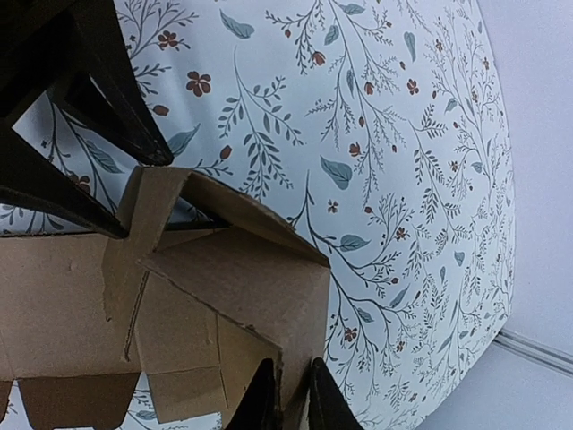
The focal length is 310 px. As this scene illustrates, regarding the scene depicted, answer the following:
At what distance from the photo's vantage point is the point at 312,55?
0.681ft

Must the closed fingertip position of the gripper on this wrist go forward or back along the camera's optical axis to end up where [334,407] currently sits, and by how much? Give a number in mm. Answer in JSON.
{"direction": "back", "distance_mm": 30}

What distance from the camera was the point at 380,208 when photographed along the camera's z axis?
26.0 centimetres

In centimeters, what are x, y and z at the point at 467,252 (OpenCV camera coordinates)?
(23.5, 5.1, 35.1)

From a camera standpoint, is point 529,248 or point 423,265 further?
point 529,248

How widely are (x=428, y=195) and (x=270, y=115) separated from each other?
18.7cm

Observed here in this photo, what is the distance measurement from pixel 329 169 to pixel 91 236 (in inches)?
6.74

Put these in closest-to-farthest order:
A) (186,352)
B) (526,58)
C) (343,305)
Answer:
(186,352) → (343,305) → (526,58)

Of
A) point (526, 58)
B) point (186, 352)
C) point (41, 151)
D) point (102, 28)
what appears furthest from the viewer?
point (526, 58)

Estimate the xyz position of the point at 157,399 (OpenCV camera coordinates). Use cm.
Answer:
(-9.5, 13.5, 17.8)

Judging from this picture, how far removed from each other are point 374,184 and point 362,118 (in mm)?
57

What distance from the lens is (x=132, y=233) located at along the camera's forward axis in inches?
4.27

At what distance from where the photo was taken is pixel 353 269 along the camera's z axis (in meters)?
0.255

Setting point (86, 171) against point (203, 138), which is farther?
point (203, 138)

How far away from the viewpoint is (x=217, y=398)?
195 millimetres

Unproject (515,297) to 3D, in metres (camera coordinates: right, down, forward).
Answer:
(0.455, 0.170, 0.479)

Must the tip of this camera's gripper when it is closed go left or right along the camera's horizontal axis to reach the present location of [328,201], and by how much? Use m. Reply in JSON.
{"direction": "right", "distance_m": 0.029}

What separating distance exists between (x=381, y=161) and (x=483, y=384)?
20.88 inches

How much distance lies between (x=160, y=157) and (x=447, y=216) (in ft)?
0.995

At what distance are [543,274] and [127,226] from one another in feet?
1.996

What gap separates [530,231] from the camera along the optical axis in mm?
410

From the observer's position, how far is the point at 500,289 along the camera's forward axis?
438mm

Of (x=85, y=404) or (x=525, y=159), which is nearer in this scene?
(x=85, y=404)

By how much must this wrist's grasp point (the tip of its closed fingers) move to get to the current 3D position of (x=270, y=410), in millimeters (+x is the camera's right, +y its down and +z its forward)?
(-6, -3, -27)

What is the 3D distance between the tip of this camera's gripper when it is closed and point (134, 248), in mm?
72

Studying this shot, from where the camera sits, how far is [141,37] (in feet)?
0.496

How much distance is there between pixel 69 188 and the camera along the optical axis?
83mm
